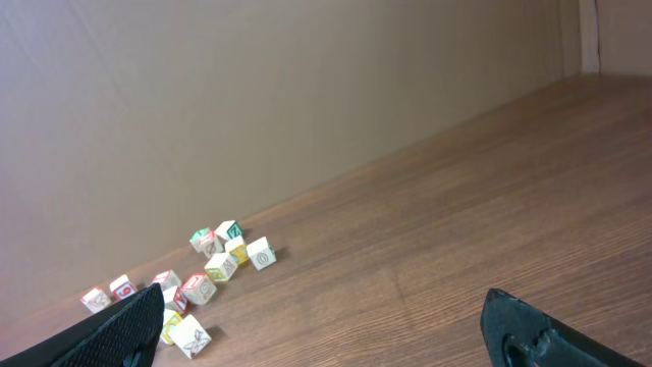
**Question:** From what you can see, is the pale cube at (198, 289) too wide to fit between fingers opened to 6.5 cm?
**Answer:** No

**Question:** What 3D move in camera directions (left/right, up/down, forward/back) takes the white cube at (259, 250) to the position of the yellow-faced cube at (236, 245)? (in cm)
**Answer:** Left by 4.1 cm; up by 0.0 cm; forward by 3.6 cm

